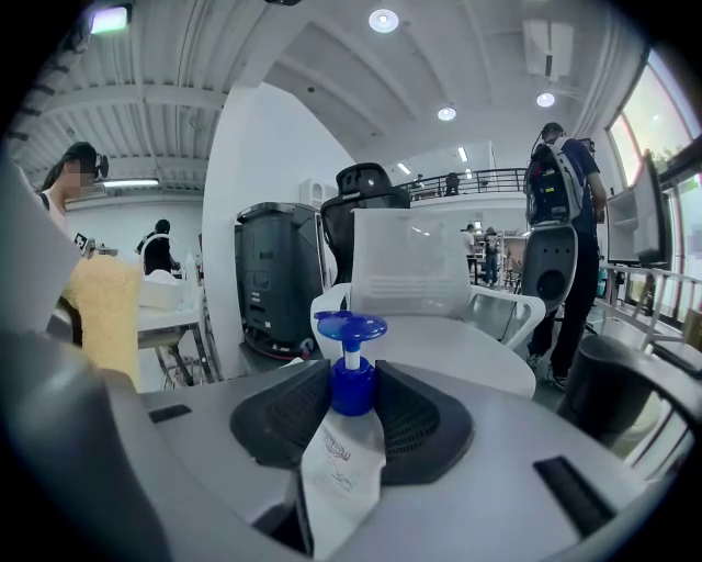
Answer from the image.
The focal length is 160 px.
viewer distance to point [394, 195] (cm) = 69.6
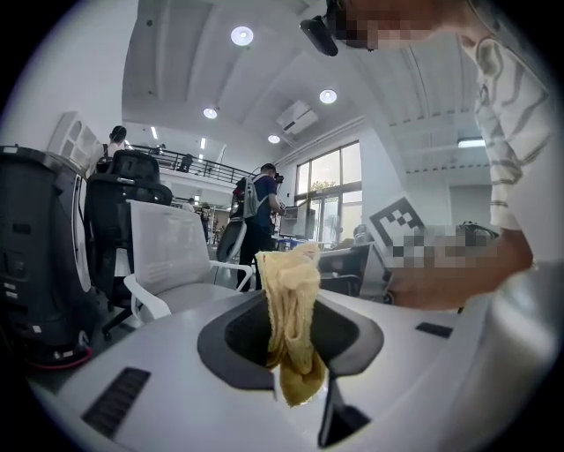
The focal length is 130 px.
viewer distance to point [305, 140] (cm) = 528.7
